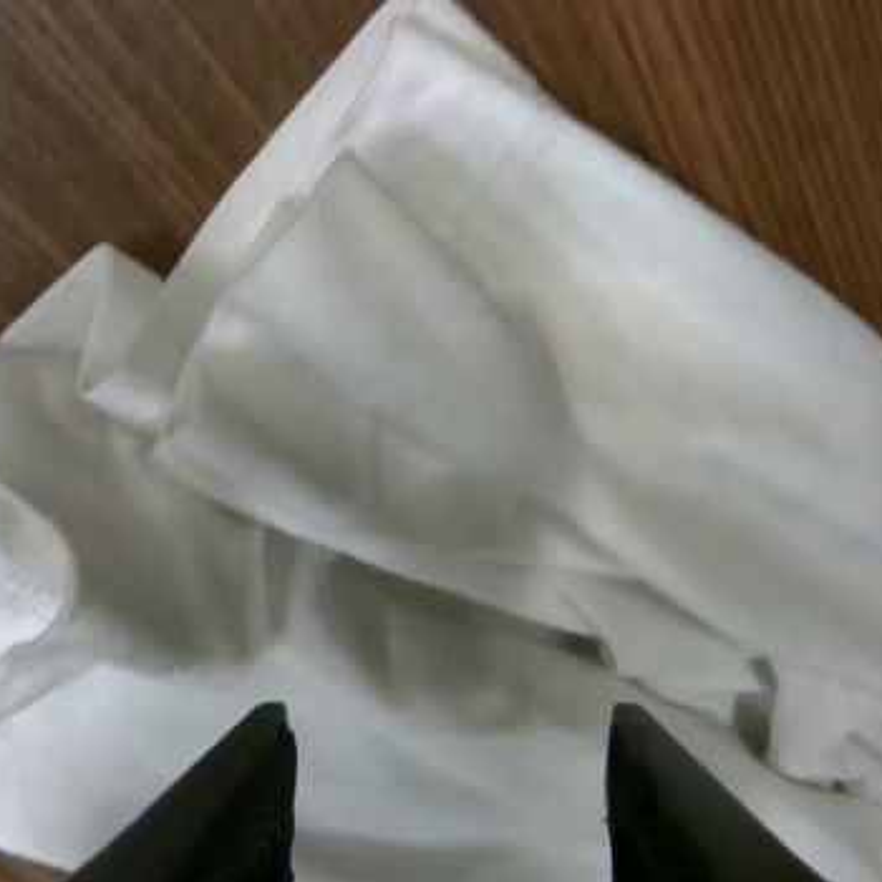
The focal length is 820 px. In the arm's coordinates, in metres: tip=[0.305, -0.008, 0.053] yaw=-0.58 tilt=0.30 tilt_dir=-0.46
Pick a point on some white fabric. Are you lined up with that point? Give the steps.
White fabric: pixel (452, 477)
Going straight down, the gripper lands at: (376, 566)
Gap right in the image ≈ 0.013 m
Gap up in the image ≈ 0.013 m
Image right, in the arm's axes = (cos(yaw), sin(yaw)) = (cos(-0.58), sin(-0.58)) = (0.836, -0.548)
Image up, in the arm's axes = (-sin(yaw), cos(yaw)) = (0.548, 0.836)
Move = gap right * image right + gap up * image up = 0.013 * (0.836, -0.548) + 0.013 * (0.548, 0.836) = (0.018, 0.004) m
Goal = tip + move = (0.305, -0.008) + (0.018, 0.004) = (0.323, -0.004) m
Distance to move = sqrt(0.018^2 + 0.004^2) = 0.018 m
Lined up (within 0.02 m)? 0.018 < 0.02, so yes
